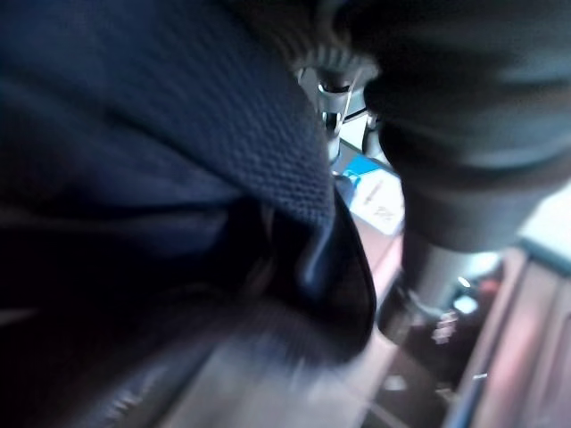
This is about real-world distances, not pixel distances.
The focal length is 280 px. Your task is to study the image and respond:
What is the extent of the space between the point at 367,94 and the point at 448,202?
39mm

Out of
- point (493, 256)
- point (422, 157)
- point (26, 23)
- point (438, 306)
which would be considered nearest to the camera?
point (26, 23)

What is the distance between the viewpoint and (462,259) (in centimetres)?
10.5

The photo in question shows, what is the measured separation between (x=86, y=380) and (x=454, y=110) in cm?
10.4

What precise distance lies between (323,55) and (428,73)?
3.8cm

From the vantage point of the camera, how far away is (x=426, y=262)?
11.6cm

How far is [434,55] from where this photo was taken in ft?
0.193

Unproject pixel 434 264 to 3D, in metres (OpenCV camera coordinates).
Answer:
(0.058, 0.014, 0.114)

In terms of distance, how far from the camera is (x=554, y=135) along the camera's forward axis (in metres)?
0.068

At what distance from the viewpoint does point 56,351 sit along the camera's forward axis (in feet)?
0.207

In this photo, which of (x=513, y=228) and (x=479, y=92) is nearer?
(x=479, y=92)

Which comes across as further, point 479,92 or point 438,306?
point 438,306

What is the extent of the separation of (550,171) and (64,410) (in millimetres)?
133

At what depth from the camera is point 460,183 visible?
83 mm

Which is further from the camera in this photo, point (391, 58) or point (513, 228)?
point (513, 228)

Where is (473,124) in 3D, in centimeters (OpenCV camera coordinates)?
(4.4, -2.6, 6.8)

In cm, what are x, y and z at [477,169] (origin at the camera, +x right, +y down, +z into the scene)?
(5.7, -1.8, 8.5)

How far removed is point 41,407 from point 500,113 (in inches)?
4.62

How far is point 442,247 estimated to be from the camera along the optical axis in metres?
0.100

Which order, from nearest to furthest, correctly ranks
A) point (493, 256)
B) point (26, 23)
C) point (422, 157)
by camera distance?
1. point (26, 23)
2. point (422, 157)
3. point (493, 256)

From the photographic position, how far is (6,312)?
0.064 meters

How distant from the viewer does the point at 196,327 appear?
0.199ft
